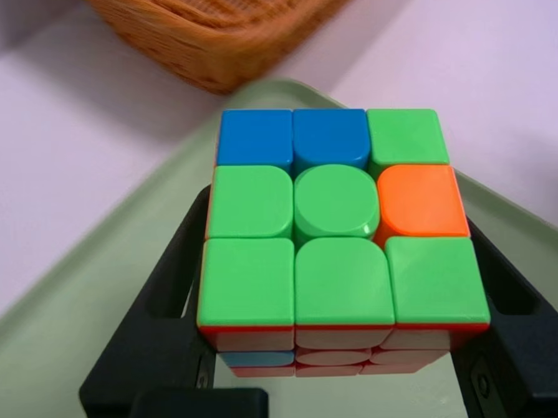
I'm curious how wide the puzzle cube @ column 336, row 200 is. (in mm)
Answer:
Approximately 19 millimeters
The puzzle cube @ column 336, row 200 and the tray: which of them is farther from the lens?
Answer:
The tray
